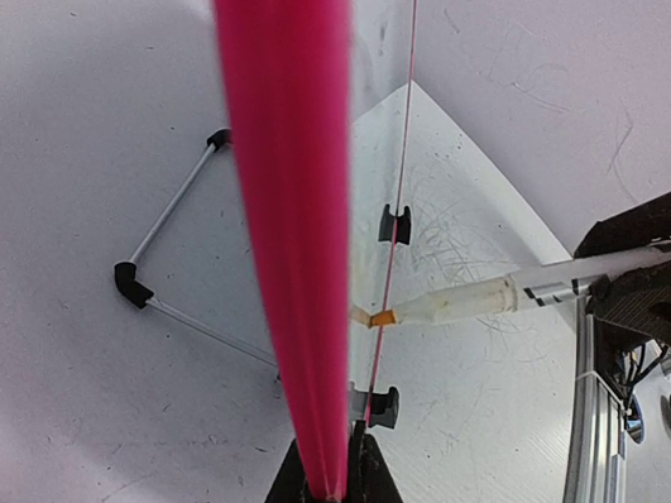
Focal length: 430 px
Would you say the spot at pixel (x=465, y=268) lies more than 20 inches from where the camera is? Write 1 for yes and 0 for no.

0

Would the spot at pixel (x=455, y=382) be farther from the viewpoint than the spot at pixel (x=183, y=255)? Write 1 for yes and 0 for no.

1

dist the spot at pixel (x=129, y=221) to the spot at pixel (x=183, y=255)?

1.5 inches

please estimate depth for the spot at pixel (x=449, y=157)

21.4 inches

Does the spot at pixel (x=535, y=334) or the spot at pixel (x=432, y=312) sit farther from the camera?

the spot at pixel (x=535, y=334)

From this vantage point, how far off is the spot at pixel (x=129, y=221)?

8.9 inches

